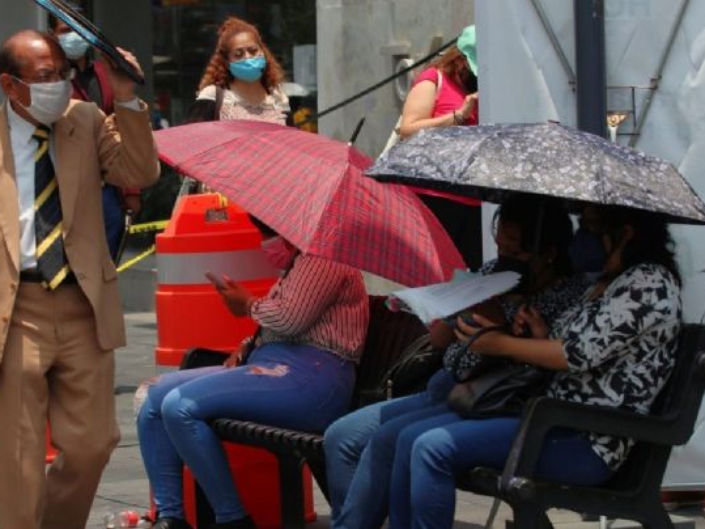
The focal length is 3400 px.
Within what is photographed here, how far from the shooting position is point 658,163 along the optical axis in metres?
9.63

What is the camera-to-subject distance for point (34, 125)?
11157 millimetres

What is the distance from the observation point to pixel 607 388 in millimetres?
9569

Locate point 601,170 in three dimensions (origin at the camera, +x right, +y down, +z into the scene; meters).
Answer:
(0.68, -0.26, 9.30)

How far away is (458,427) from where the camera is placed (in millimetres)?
9692

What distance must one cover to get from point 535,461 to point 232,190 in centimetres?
226

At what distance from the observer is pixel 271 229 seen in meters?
11.9

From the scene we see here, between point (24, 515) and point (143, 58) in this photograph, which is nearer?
point (24, 515)

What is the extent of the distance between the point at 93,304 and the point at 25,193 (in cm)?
44

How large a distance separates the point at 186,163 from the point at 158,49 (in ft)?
61.2

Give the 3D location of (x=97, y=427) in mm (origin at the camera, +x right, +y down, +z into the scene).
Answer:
(-842, 538, 11201)

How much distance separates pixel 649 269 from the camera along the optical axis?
9.61m

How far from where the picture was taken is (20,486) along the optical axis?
1103 centimetres

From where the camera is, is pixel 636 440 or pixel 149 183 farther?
pixel 149 183

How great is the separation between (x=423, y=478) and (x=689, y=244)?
212 centimetres

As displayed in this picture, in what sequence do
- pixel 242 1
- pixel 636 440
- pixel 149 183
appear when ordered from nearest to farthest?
pixel 636 440, pixel 149 183, pixel 242 1

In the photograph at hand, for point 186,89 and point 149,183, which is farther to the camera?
point 186,89

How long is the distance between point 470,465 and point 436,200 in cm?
511

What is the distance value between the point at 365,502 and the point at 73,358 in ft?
4.32

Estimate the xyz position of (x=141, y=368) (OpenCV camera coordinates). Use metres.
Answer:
(-1.31, 0.65, 21.13)

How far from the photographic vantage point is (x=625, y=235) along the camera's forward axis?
32.1 feet

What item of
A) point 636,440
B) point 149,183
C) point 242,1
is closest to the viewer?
point 636,440

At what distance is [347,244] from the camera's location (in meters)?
11.1
